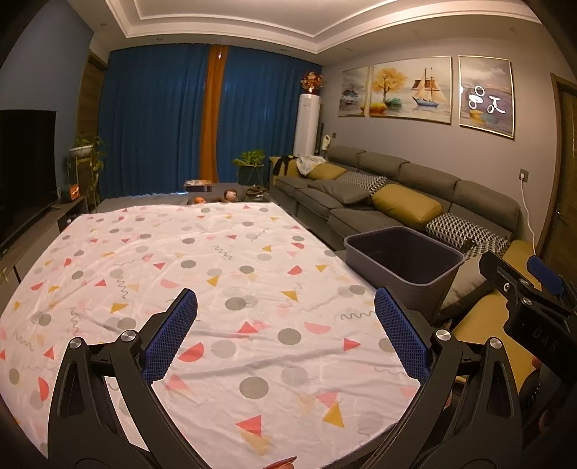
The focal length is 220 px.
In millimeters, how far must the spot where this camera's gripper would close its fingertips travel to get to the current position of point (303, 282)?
279

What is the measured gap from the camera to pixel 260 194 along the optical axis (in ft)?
3.821

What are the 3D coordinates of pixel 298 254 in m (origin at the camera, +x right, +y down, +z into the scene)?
(0.029, 0.055, 0.501)

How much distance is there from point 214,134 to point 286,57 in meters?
1.834

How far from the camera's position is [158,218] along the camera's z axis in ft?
1.946

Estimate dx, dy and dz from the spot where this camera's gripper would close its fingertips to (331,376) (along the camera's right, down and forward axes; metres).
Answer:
(0.055, 0.142, 0.089)

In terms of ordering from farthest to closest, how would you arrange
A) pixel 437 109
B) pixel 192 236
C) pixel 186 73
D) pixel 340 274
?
1. pixel 186 73
2. pixel 437 109
3. pixel 192 236
4. pixel 340 274

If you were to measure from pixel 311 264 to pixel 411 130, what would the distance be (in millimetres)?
2286

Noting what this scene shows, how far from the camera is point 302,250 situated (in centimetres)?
51.9

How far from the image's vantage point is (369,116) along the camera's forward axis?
2.465 meters

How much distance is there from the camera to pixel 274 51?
272.6 cm

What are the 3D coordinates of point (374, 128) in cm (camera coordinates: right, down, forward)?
(113.3, -129.6, 242.6)

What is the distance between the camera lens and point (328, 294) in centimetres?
37.2

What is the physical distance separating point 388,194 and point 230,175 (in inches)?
94.83

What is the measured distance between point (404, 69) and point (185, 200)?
10.697 feet

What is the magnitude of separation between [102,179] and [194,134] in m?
1.650

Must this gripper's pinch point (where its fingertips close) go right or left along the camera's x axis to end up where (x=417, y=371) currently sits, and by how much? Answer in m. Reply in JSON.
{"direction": "right", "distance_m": 0.050}

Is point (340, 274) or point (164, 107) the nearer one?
point (340, 274)

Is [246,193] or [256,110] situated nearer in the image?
[246,193]

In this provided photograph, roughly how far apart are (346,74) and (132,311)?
12.026ft

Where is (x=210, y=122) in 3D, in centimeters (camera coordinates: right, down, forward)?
(-112.5, -161.5, 287.7)

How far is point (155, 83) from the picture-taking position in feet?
7.440

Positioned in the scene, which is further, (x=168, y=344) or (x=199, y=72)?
(x=199, y=72)

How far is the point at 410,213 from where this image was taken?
156.4cm

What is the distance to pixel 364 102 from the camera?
8.164ft

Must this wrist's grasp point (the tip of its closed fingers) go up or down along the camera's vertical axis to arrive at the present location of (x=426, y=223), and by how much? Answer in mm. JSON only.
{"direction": "up", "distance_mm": 86}

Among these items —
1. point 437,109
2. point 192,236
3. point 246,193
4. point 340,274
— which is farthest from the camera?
point 437,109
